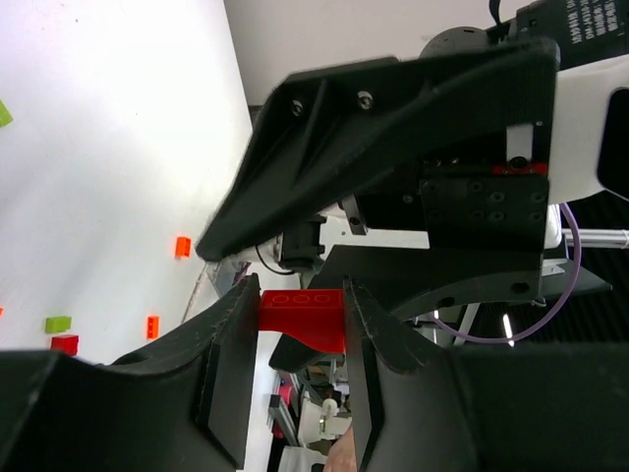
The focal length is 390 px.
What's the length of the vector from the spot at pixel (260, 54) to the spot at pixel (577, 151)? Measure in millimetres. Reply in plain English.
Estimated: 670 mm.
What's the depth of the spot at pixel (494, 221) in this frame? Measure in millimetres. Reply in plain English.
166 mm or so.
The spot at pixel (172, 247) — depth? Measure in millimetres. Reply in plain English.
Roughly 460 mm.
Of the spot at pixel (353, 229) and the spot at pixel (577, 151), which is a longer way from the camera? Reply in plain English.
I think the spot at pixel (353, 229).
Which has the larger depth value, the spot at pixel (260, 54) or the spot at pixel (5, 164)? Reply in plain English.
I think the spot at pixel (260, 54).
